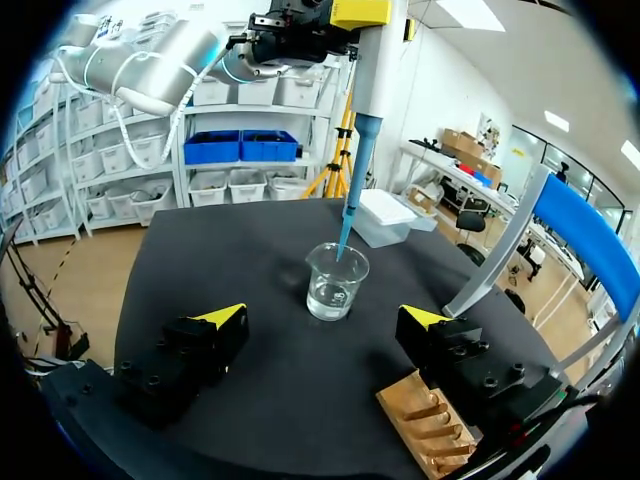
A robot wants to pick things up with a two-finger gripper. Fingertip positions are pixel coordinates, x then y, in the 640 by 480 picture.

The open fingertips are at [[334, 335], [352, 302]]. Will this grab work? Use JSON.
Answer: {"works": false, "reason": "finger_hits_object"}

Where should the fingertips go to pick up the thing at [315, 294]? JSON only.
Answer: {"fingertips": [[334, 198], [360, 205]]}

